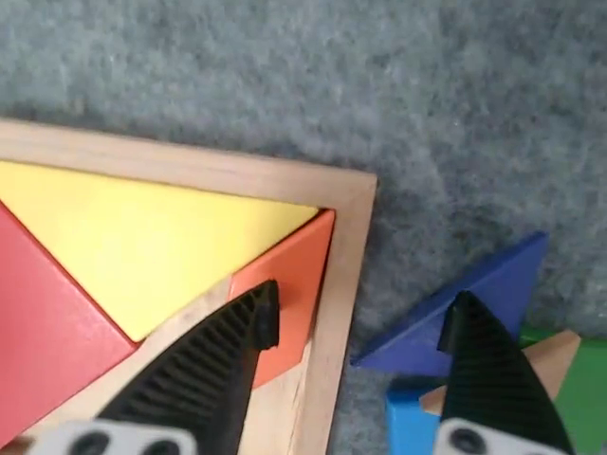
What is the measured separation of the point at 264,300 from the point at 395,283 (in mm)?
44

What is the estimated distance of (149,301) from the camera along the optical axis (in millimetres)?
130

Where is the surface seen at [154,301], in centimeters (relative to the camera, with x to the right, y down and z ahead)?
(-4.3, 2.4, 13.0)

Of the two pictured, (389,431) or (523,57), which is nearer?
(523,57)

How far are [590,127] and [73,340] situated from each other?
162 millimetres

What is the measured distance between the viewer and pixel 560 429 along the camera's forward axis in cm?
7.7

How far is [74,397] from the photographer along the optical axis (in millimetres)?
148

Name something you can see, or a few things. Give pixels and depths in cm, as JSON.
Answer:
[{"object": "dark blue triangle", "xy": [506, 288], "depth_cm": 12.4}]

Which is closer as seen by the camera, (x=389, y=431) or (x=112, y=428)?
(x=112, y=428)

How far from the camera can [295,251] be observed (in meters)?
0.12

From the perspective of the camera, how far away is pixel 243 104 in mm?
121

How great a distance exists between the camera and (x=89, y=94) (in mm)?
123

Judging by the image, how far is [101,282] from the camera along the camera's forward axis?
129 millimetres

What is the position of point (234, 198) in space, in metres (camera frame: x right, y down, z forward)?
(-0.018, -0.007, 0.118)

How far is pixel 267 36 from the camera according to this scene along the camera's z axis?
11.6cm

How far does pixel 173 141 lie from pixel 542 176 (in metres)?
0.11
